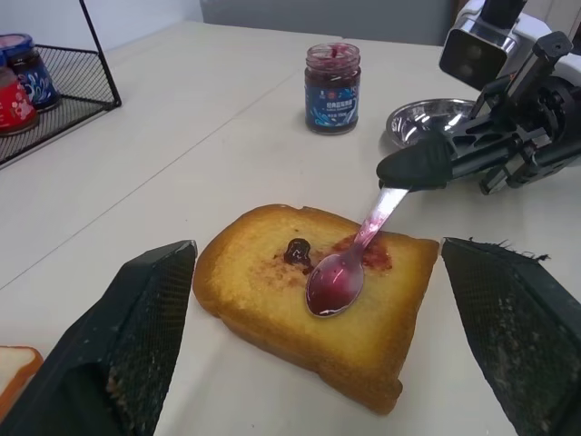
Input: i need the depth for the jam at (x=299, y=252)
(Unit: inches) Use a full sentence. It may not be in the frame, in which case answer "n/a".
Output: The distance from the camera to the jam at (x=299, y=252) is 9.0 in.
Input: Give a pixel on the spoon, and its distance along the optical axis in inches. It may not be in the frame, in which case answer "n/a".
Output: (x=349, y=263), 8.1 in
